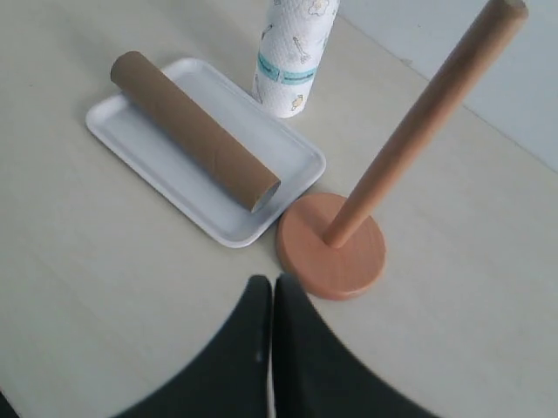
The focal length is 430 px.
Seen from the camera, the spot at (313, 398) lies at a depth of 6cm.
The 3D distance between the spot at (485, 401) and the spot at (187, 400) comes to 48cm.
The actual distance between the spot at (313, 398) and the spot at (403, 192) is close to 54cm.
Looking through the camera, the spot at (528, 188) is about 64cm away.
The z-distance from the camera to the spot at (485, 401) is 44cm.
